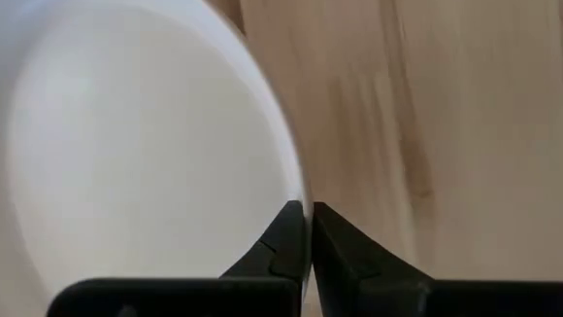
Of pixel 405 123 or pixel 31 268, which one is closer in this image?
pixel 31 268

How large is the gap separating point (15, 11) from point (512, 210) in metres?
0.277

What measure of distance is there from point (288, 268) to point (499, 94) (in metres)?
0.189

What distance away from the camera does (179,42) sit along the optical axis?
119mm

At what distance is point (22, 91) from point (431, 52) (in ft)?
0.717

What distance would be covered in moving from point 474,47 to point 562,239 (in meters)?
0.129

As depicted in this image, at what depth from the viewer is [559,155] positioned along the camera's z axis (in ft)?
0.605

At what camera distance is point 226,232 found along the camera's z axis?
0.414 ft

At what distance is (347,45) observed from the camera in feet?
0.656

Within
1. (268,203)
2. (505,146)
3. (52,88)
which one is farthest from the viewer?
(505,146)

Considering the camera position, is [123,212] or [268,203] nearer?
[268,203]

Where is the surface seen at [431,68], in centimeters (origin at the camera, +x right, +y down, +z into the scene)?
(9.2, -5.5, 19.2)

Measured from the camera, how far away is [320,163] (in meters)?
0.212

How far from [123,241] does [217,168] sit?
62mm

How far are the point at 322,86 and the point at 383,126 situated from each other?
1.87 inches

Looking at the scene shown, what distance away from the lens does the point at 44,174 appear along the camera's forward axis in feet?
0.491

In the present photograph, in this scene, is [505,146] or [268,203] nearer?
[268,203]

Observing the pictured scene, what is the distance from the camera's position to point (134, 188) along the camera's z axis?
137 millimetres

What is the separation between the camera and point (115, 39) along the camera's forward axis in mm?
126

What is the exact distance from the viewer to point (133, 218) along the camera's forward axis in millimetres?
140

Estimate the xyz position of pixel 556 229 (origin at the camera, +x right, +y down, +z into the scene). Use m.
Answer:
(0.168, 0.044, 0.189)

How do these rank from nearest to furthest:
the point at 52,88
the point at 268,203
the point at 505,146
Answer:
1. the point at 268,203
2. the point at 52,88
3. the point at 505,146

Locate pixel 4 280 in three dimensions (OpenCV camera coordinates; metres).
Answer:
(-0.138, 0.061, 0.155)
